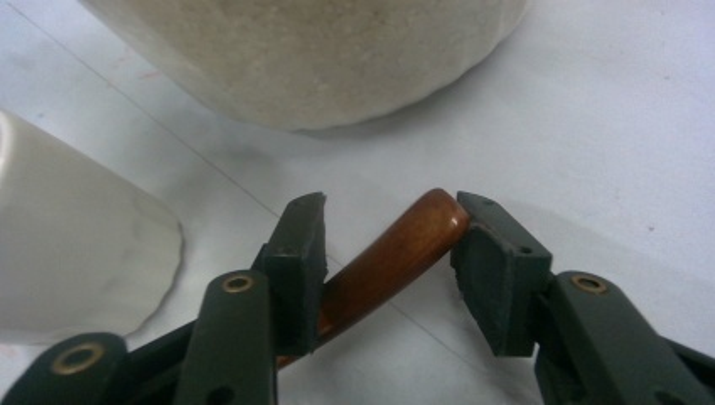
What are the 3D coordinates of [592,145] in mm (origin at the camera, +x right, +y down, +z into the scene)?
(76, -18, 117)

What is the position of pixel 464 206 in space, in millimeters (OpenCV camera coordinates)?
(27, 1, 91)

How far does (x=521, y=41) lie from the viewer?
14.2 centimetres

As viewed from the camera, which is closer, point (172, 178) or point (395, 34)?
point (395, 34)

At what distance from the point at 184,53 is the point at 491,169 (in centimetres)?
10.1

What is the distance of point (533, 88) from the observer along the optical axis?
13.2 cm

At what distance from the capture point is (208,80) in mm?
112

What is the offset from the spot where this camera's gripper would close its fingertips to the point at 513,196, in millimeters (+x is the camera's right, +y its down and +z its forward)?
(42, -8, 5)

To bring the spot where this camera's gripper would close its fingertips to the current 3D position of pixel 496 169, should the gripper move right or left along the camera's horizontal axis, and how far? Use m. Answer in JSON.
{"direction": "right", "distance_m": 0.038}

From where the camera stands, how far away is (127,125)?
0.20 meters

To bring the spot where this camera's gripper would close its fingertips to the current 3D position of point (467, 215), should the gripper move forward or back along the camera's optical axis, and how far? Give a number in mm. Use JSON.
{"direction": "back", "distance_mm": 27}

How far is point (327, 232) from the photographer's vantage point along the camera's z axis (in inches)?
5.21

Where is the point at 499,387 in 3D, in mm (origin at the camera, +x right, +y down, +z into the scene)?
(38, 49, 97)

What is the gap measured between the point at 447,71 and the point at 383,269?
68mm

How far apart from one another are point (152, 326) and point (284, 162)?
0.08 metres

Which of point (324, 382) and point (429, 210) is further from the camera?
point (324, 382)

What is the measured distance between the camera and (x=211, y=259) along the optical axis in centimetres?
14.3

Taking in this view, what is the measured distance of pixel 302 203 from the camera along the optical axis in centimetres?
9.4

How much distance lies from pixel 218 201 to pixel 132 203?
1.35 inches

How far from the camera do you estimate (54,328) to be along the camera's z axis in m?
0.11

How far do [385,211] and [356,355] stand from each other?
0.157 ft

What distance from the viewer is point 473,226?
0.270ft

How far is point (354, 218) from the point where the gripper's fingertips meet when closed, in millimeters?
21

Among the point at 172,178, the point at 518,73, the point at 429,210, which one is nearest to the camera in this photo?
the point at 429,210

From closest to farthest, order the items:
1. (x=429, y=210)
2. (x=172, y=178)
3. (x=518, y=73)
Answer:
1. (x=429, y=210)
2. (x=518, y=73)
3. (x=172, y=178)

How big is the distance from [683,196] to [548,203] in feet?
0.11

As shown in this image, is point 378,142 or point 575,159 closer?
point 575,159
